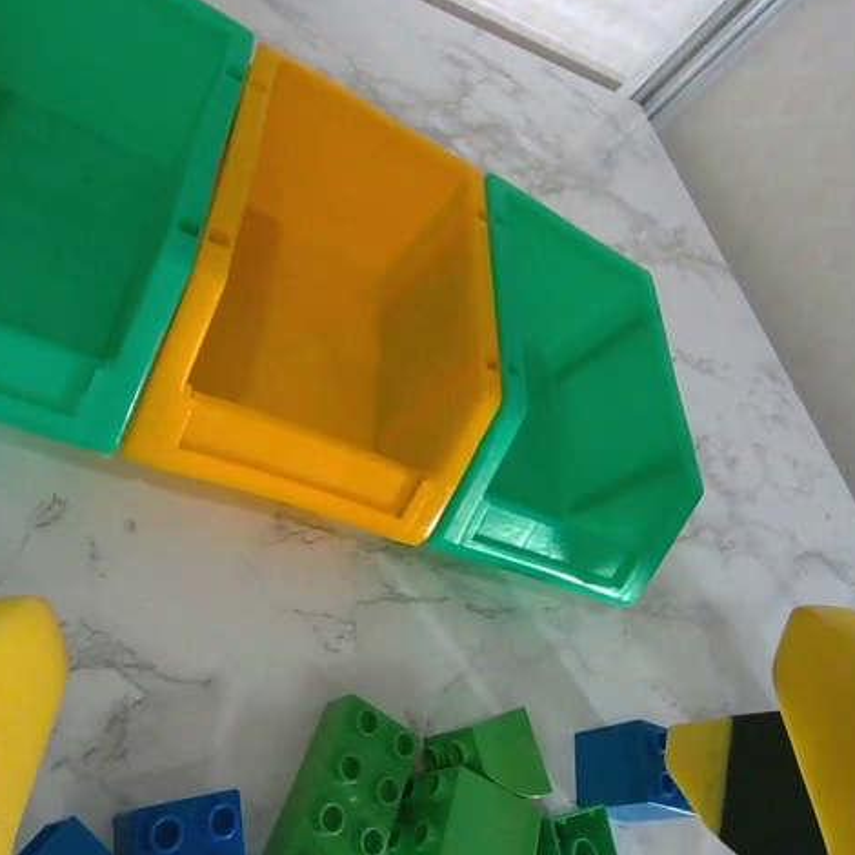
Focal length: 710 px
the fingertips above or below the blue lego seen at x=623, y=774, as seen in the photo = above
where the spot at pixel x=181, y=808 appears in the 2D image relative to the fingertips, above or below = below
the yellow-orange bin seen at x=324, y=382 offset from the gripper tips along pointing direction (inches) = 8.9
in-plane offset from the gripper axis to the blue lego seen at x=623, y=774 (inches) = 3.3 right, 7.9 down
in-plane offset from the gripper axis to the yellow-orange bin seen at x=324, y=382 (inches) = 1.8 left, 3.0 down
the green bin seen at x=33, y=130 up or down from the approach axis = up
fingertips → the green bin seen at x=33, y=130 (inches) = 12.0
